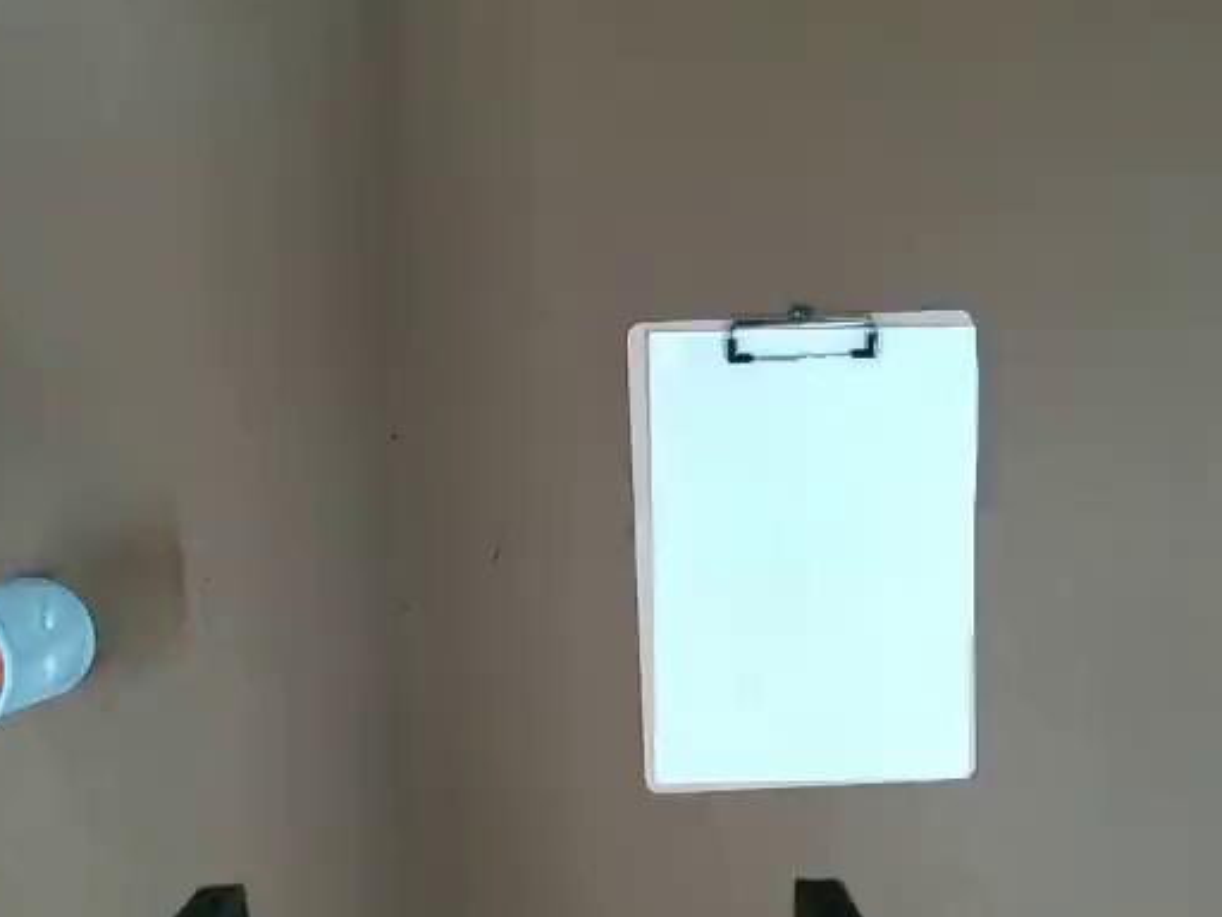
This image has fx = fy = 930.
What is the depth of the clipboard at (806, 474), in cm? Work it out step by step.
Actual size ≈ 31.4 cm
Endpoints: (800, 306), (818, 783)
Size in the image = sqrt((818 - 800)^2 + (783 - 306)^2) = 477 px
Depth = focal length * actual size / size in the image = 930 * 31.4 / 477 = 61.2 cm
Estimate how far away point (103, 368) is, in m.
0.596
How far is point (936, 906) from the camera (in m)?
0.627
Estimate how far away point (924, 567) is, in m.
0.605
